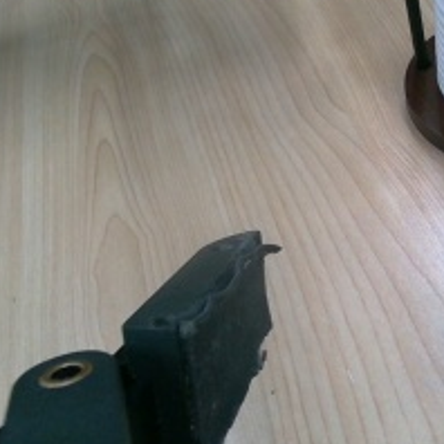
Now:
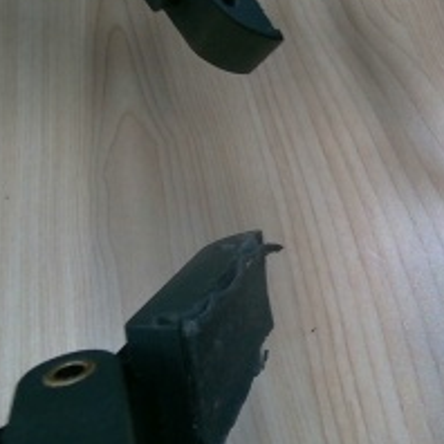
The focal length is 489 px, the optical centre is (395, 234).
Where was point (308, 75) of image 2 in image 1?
[265, 166]
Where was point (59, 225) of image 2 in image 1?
[57, 320]
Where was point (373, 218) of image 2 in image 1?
[322, 288]
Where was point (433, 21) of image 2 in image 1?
[372, 106]
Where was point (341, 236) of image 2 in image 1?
[296, 306]
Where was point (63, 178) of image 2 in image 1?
[61, 278]
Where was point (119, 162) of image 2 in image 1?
[107, 259]
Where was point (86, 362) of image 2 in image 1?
on the gripper
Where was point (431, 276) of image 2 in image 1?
[373, 335]
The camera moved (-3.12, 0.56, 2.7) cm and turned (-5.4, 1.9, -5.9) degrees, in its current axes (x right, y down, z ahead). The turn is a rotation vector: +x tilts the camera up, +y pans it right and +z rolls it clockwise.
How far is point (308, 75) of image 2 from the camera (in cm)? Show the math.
Match in image 1: (265, 166)
Lens distortion: small
Corrected for the turn = (265, 166) rotated by (5.4, -1.9, 5.9) degrees = (255, 103)
Disparity in x = 255 - 308 = -53 px
Pixels from centre = 255 - 395 = -140 px
Depth = (focal length * move right - pixels from centre * move ahead) / disparity = (489 * (-3.12) - (-140) * 2.7) / (-53) = (-1525.68 - (-378)) / (-53) = -1147.68 / (-53) = 21.7 cm
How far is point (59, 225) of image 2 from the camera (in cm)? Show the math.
Match in image 1: (57, 320)
Lens distortion: small
Corrected for the turn = (57, 320) rotated by (5.4, -1.9, 5.9) degrees = (31, 238)
Disparity in x = 31 - 59 = -28 px
Pixels from centre = 31 - 395 = -364 px
Depth = (focal length * move right - pixels from centre * move ahead) / disparity = (489 * (-3.12) - (-364) * 2.7) / (-28) = (-1525.68 - (-982.8)) / (-28) = -542.88 / (-28) = 19.4 cm
